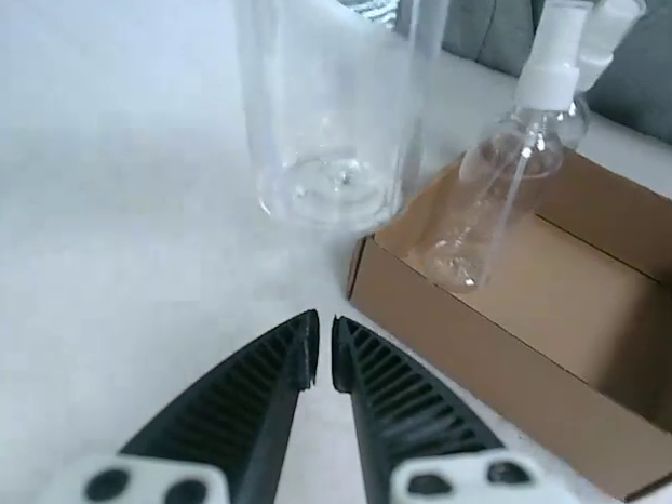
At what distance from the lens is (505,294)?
299mm

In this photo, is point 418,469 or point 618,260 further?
point 618,260

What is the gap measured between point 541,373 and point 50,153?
0.323 meters

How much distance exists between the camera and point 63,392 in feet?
0.718

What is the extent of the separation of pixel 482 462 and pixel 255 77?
0.402 meters

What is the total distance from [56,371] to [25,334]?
0.027m

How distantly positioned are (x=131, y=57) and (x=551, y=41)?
35.0 centimetres

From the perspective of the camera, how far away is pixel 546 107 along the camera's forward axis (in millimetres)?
222

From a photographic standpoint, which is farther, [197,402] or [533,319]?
[533,319]

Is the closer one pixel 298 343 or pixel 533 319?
pixel 298 343

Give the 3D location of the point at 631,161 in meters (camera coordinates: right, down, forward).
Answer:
(0.271, -0.083, 0.442)

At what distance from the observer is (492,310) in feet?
0.950

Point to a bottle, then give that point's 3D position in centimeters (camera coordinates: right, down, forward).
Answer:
(501, 184), at (8.5, -3.5, 24.8)

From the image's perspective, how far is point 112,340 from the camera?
0.239m

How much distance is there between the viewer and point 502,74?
51.6cm

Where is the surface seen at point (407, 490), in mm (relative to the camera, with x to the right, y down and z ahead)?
(11, 35, 73)

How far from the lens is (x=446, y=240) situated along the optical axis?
298mm

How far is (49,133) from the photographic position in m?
0.339
